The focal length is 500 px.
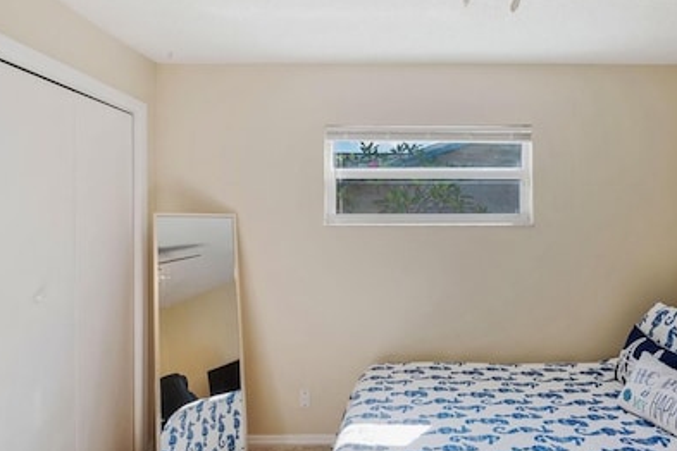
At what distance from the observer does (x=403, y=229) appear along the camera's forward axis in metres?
2.98

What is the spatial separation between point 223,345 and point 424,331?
3.78 feet

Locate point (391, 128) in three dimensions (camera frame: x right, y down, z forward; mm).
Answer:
(331, -583, 2990)

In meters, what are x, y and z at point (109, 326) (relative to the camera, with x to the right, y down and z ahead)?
(-1.15, 0.51, 2.76)

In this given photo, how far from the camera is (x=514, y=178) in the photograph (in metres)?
2.98

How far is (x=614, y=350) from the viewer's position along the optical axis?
2.83 m

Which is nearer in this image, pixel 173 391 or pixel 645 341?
pixel 645 341

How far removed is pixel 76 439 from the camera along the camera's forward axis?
8.31ft

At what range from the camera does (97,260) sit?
2664 mm

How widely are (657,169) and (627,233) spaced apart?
16.6 inches

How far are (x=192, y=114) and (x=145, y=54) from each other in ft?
1.30

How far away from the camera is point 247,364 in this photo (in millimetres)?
3109

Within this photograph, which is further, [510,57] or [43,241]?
[510,57]

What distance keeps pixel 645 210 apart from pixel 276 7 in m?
2.33

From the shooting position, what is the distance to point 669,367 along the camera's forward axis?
200cm

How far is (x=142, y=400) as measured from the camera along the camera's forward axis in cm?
301

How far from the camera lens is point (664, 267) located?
2.79m

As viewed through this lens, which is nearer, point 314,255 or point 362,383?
point 362,383

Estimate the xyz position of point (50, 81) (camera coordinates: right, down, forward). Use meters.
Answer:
(-1.22, -0.62, 2.36)

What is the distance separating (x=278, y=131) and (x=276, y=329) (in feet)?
3.87

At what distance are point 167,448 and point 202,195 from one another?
4.51ft
